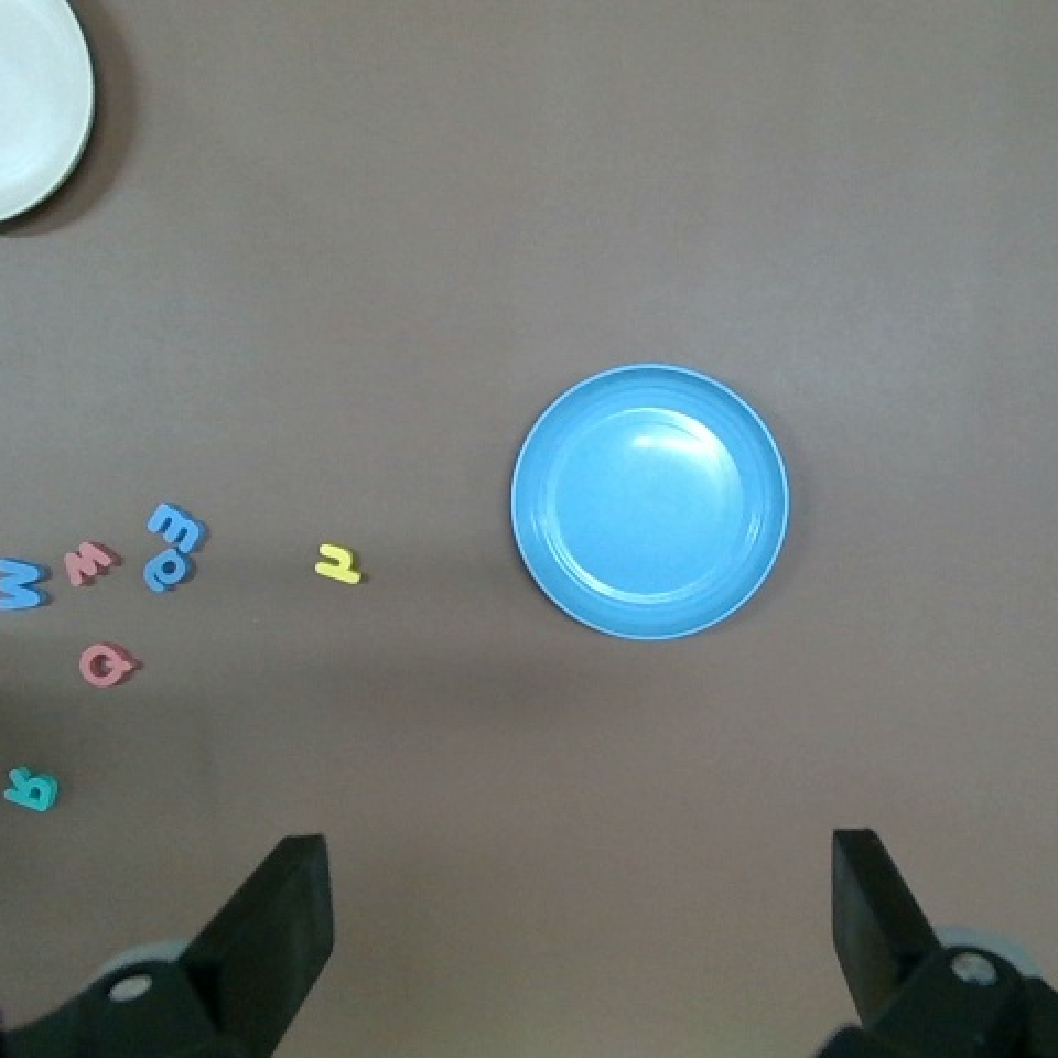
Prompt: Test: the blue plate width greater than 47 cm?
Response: no

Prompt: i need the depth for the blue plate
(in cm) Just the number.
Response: 63

